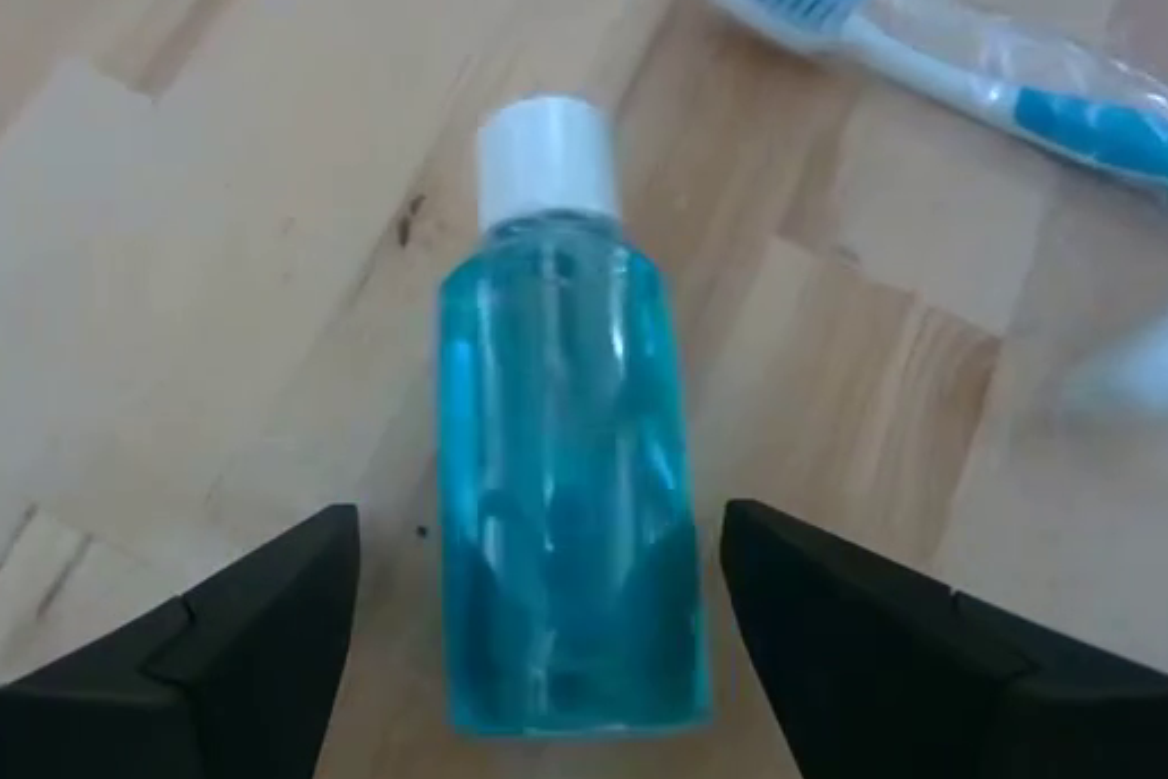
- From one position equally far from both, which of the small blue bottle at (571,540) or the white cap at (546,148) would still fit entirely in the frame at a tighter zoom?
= the white cap
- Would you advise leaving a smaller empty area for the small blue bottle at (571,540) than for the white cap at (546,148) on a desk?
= no
